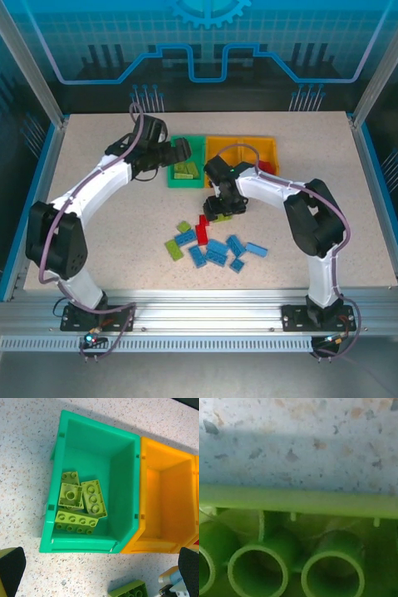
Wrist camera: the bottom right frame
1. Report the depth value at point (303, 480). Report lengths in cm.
Its depth is about 9.6 cm.
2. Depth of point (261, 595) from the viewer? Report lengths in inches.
Point (261, 595) sits about 3.2 in away.
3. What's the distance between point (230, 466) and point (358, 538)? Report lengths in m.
~0.037 m
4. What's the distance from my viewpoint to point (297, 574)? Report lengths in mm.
Estimated at 91 mm.
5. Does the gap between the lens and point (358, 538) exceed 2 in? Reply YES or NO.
YES
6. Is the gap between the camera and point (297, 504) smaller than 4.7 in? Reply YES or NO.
YES
